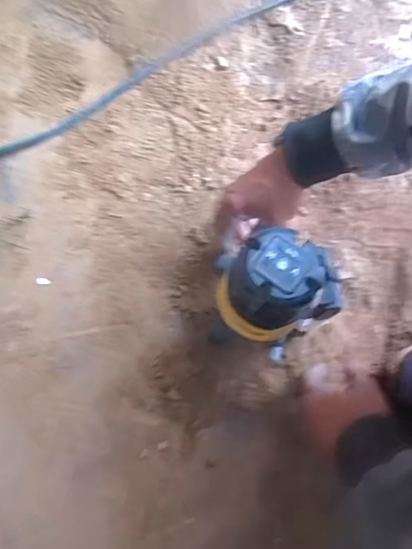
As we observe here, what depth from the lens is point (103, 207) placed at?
0.642 m

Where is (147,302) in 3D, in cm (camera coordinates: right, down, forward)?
(-7.5, 3.4, 61.0)

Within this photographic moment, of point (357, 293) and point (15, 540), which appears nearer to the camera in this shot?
point (15, 540)

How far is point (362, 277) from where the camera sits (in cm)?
63.6

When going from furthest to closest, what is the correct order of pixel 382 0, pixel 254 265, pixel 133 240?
1. pixel 382 0
2. pixel 133 240
3. pixel 254 265

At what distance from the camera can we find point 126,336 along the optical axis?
1.957ft

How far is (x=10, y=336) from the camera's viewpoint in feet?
1.933

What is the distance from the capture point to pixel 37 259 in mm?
616

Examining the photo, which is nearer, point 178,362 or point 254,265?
point 254,265

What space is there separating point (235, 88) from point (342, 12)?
243 mm

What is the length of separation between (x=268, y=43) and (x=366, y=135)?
409 mm

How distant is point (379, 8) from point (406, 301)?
1.701ft

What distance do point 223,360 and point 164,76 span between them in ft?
1.429

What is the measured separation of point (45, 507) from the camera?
1.763 ft

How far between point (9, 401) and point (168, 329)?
0.659 feet

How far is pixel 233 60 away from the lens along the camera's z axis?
735 millimetres

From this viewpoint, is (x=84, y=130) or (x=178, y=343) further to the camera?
(x=84, y=130)

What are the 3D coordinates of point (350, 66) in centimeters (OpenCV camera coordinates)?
(23.1, -33.3, 73.7)

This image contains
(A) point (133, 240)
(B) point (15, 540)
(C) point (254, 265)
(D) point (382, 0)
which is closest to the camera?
(C) point (254, 265)

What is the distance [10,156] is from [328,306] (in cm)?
48.3

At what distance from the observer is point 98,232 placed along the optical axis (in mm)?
631

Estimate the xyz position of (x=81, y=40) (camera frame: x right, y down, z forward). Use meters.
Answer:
(-0.203, -0.382, 0.735)

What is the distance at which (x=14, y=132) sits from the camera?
0.682 meters
